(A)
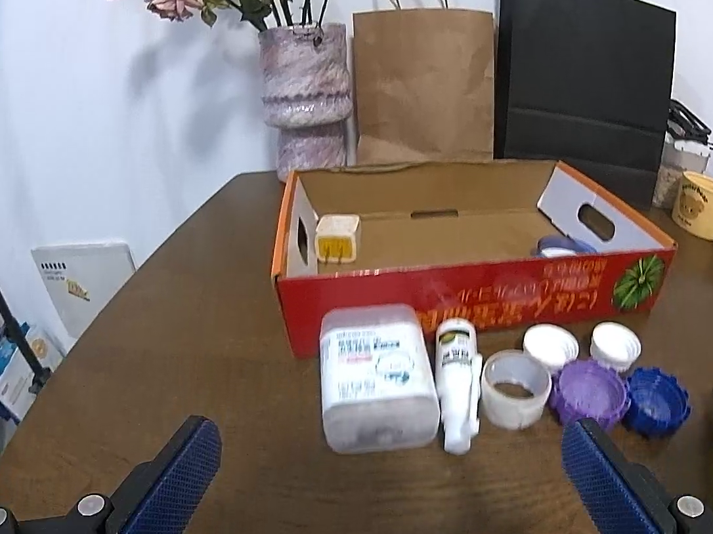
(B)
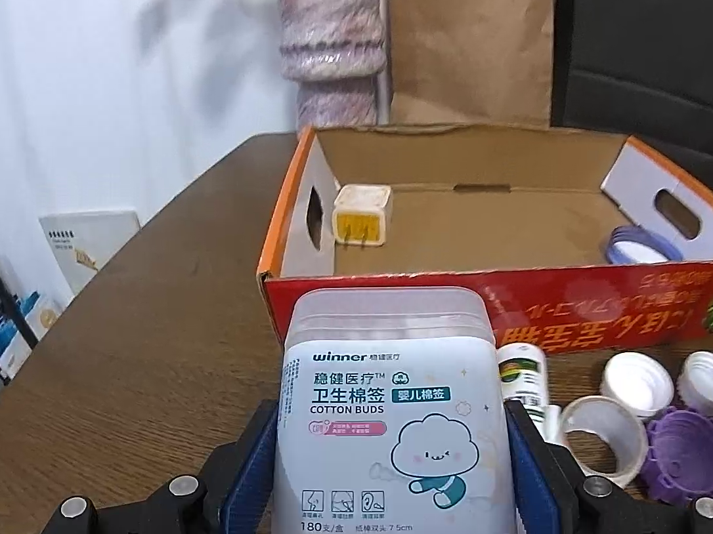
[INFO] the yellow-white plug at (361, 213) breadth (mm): 40
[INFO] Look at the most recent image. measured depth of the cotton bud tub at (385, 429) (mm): 96
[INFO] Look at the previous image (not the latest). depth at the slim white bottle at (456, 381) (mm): 231
